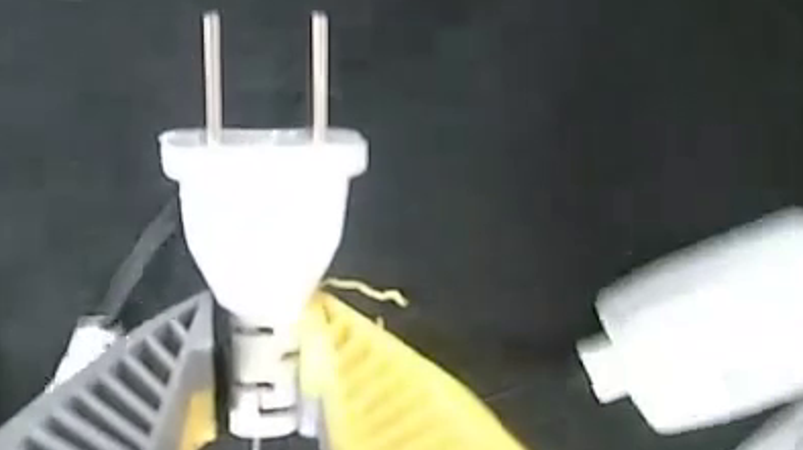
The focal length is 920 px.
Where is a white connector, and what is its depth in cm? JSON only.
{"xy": [751, 320], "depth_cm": 18.2}
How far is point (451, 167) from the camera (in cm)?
20.0
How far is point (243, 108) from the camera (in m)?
0.200
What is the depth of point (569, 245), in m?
0.202
